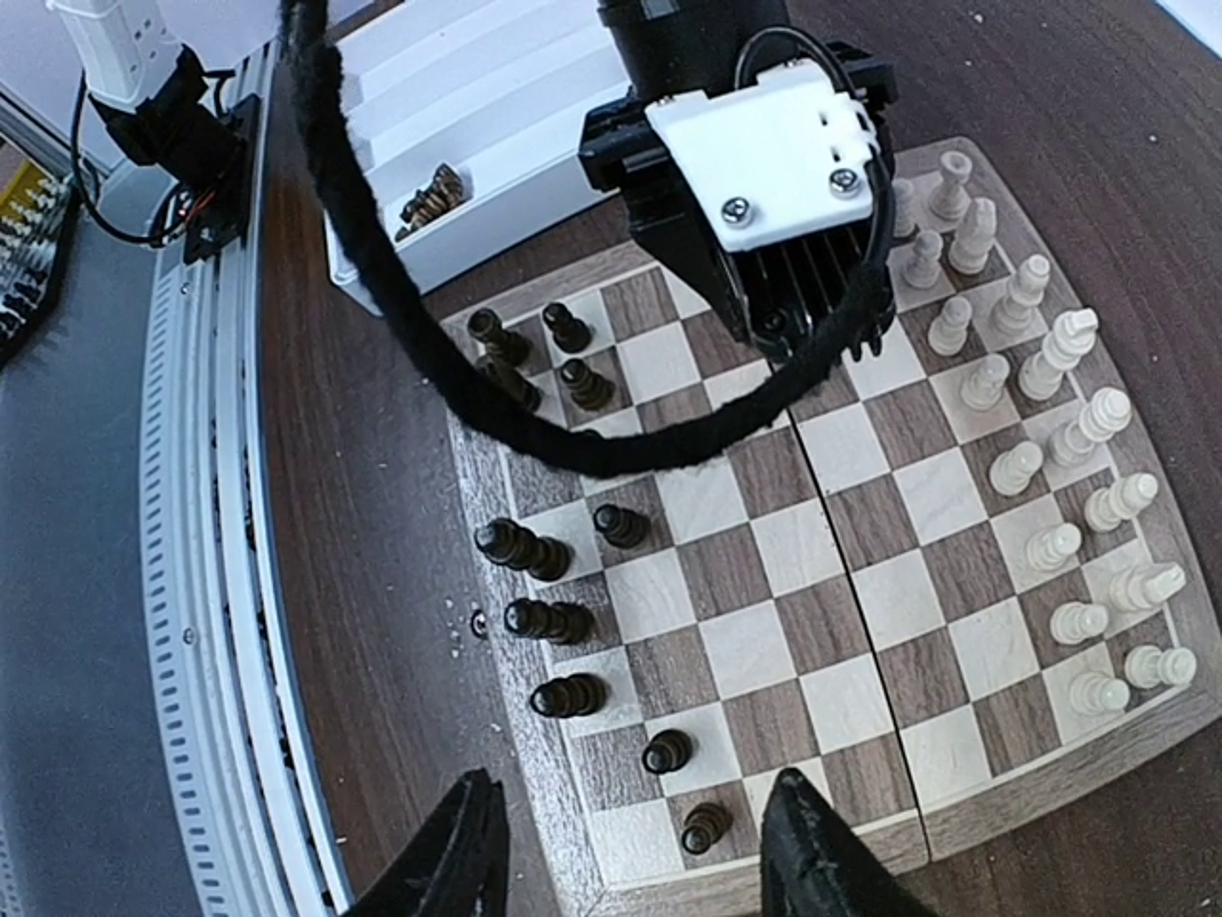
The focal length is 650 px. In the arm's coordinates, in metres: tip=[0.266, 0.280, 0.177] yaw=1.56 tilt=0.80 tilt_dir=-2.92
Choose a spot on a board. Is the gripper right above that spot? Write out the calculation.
Board: at (829, 610)
Spot straight below the gripper: (720, 733)
Error right in the picture: about 0.043 m
Error up in the picture: about 0.042 m
Picture right, in the arm's axes = (cos(yaw), sin(yaw)) = (cos(1.56), sin(1.56)) = (0.011, 1.000)
Picture up, in the arm's axes = (-sin(yaw), cos(yaw)) = (-1.000, 0.011)
Move = error right * picture right + error up * picture up = 0.043 * (0.011, 1.000) + 0.042 * (-1.000, 0.011) = (-0.042, 0.043) m
Target = tip + move = (0.266, 0.280) + (-0.042, 0.043) = (0.224, 0.323) m
Length of the move = sqrt((-0.042)^2 + 0.043^2) = 0.060 m
Lined up (within 0.02 m)? 0.060 >= 0.02, so no
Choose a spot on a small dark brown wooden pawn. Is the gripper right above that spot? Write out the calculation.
Small dark brown wooden pawn: at (592, 390)
Spot straight below the gripper: (720, 733)
Error right in the picture: about -0.042 m
Error up in the picture: about 0.135 m
Picture right, in the arm's axes = (cos(yaw), sin(yaw)) = (cos(1.56), sin(1.56)) = (0.011, 1.000)
Picture up, in the arm's axes = (-sin(yaw), cos(yaw)) = (-1.000, 0.011)
Move = error right * picture right + error up * picture up = -0.042 * (0.011, 1.000) + 0.135 * (-1.000, 0.011) = (-0.135, -0.041) m
Target = tip + move = (0.266, 0.280) + (-0.135, -0.041) = (0.131, 0.239) m
Length of the move = sqrt((-0.135)^2 + (-0.041)^2) = 0.141 m
Lined up (within 0.02 m)? 0.141 >= 0.02, so no
